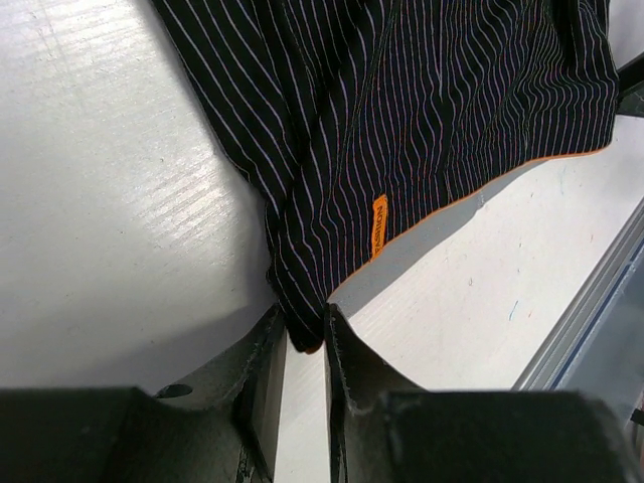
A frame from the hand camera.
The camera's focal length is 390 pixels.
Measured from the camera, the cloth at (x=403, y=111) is 16 centimetres away.
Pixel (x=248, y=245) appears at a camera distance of 14 centimetres.
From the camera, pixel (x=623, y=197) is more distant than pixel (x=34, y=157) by 34 centimetres.
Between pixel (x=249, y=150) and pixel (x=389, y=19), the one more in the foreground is pixel (x=249, y=150).
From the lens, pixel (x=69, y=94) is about 10 centimetres away.
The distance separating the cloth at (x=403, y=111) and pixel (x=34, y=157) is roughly 13 centimetres.
